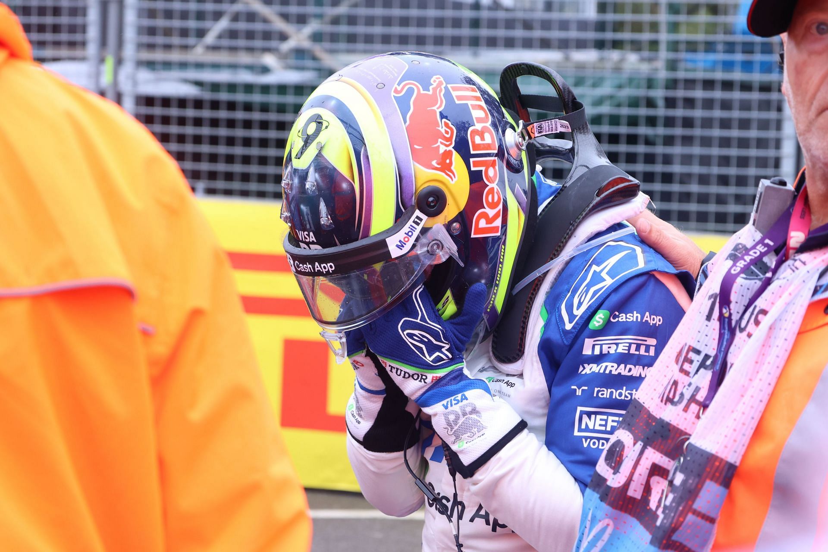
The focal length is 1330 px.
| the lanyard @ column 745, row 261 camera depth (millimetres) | 1148 |
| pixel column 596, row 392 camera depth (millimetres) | 1250 |
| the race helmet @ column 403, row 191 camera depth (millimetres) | 1323 |
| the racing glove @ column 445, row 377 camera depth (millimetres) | 1314 |
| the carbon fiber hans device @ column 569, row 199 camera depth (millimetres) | 1363 |
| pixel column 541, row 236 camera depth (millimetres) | 1374 |
